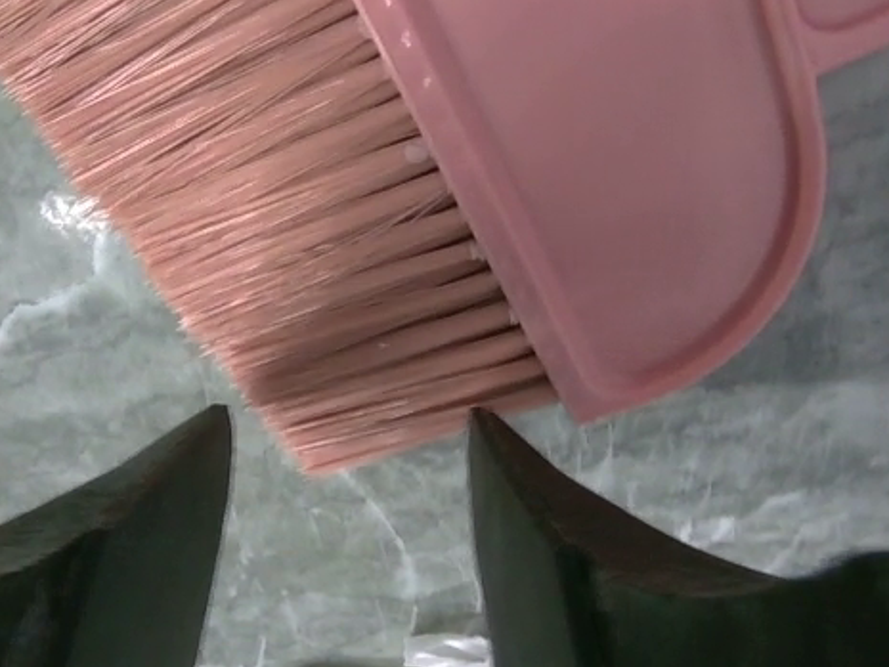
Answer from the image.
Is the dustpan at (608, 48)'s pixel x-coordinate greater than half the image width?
yes
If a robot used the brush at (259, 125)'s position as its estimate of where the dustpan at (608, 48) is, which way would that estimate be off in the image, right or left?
left
